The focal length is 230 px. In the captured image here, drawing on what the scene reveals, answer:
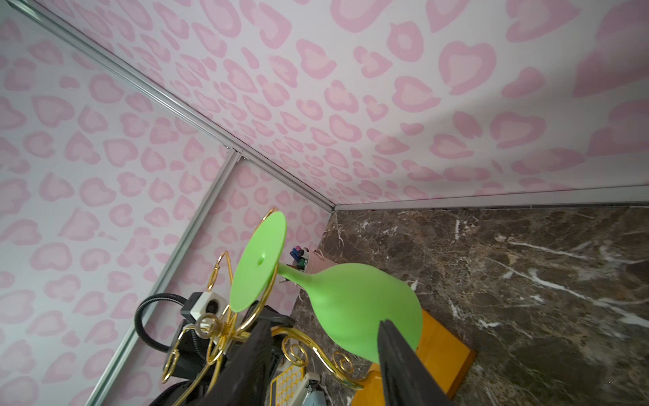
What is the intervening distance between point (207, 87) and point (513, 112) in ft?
1.951

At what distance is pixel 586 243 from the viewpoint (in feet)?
0.923

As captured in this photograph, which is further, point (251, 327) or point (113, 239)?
point (113, 239)

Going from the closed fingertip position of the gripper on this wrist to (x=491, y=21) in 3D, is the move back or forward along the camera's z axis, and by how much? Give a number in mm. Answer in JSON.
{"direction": "forward", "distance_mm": 118}

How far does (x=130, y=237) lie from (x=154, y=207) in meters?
0.092

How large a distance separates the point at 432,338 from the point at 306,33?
46.0 centimetres

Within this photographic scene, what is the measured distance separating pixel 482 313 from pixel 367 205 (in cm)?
41.2

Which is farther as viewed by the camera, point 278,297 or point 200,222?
point 278,297

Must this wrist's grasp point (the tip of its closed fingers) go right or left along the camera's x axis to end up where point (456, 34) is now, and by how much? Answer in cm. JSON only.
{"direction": "right", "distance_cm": 13.7}

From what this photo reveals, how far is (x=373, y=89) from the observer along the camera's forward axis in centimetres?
33.9

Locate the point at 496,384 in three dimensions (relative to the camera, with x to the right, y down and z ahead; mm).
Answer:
(222, 215, 289)

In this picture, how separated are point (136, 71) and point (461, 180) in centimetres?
83.8

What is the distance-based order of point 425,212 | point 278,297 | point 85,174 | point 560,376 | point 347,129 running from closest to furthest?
point 560,376 → point 347,129 → point 425,212 → point 85,174 → point 278,297

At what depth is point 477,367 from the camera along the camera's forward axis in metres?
0.311

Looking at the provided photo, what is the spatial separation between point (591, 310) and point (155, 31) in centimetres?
78.9

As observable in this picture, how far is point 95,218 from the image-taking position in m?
0.590

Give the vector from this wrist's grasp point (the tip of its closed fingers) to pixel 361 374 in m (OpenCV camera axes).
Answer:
(0.076, 0.263, 0.352)

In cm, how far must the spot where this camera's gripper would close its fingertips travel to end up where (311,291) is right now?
10.5

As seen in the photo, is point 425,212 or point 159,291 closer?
point 425,212

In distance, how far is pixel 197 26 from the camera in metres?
0.393

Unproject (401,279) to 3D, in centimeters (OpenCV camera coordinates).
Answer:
(16.6, 14.6, 47.3)

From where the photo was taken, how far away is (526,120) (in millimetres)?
276

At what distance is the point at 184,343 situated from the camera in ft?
1.121

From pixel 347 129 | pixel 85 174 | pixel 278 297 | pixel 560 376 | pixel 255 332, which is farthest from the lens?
pixel 278 297

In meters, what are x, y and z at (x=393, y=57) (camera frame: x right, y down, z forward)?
(0.089, -0.171, 0.284)

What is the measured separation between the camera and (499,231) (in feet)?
1.200

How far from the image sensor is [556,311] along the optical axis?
10.88 inches
